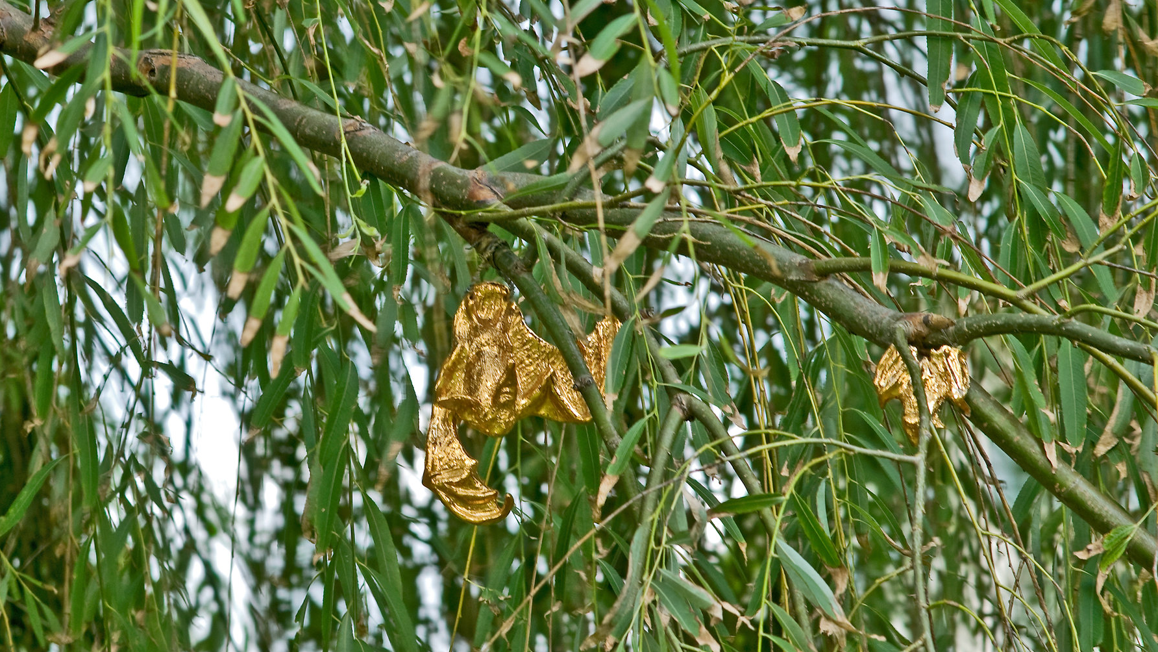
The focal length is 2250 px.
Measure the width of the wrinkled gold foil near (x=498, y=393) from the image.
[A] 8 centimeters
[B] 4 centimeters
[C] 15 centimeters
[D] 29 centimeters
C

